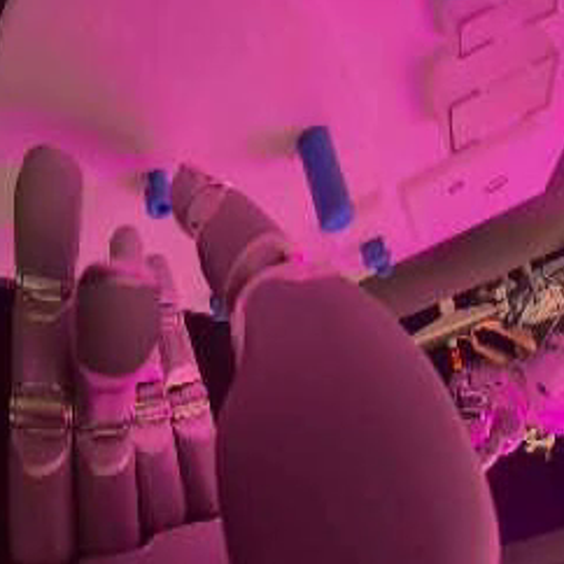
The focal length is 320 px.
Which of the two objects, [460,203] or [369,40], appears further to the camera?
[460,203]

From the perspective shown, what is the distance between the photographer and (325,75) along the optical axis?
0.427 feet

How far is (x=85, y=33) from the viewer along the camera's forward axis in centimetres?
8.1

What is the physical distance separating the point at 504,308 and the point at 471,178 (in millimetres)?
1494

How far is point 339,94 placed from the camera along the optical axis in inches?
5.57

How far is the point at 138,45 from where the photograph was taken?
0.093 m

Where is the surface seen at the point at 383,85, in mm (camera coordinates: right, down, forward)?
(50, -77, 142)

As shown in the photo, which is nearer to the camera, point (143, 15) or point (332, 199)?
point (143, 15)

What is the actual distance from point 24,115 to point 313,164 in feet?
0.397

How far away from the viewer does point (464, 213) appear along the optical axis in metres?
0.285

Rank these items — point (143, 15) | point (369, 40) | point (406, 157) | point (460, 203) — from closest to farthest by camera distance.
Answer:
point (143, 15)
point (369, 40)
point (406, 157)
point (460, 203)

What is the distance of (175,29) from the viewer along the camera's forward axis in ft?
0.308

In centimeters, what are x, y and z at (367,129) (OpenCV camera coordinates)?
(4.7, -6.7, 16.5)

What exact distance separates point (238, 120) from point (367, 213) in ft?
0.438

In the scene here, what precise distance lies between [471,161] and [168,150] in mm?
204

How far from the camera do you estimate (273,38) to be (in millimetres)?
108

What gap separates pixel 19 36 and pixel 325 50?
112 mm

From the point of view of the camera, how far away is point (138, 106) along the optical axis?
11.2 centimetres

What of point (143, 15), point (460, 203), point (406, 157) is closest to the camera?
point (143, 15)

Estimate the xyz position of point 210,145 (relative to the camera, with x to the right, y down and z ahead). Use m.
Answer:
(-0.032, -0.053, 0.143)

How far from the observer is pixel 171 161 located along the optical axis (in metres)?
0.143

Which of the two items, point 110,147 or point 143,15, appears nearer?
point 143,15

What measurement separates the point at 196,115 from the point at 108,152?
0.138 ft
